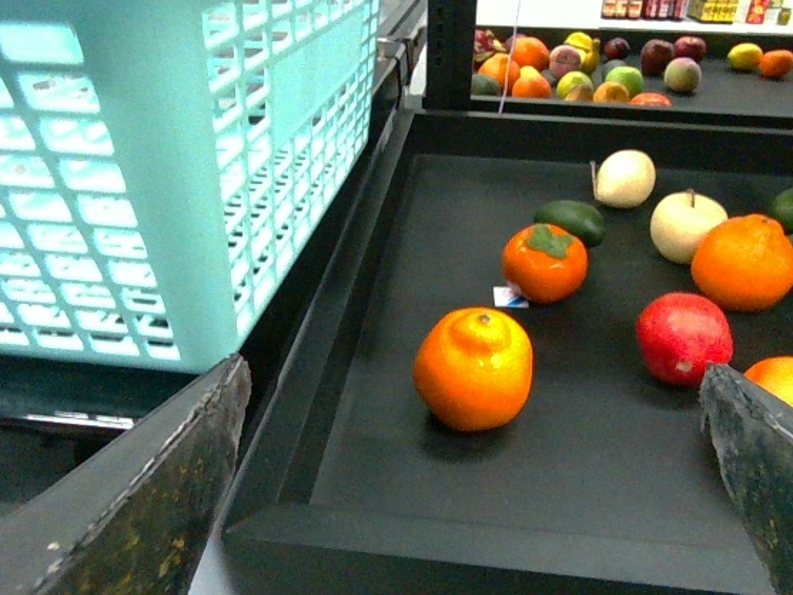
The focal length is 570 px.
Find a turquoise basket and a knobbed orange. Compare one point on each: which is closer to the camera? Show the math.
Turquoise basket: pixel (154, 126), depth ~ 19.7 cm
Knobbed orange: pixel (472, 367), depth ~ 42.3 cm
Comparison: 19.7 < 42.3
Answer: turquoise basket
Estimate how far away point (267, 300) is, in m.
0.34
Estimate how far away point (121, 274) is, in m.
0.24
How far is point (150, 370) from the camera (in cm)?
29.4
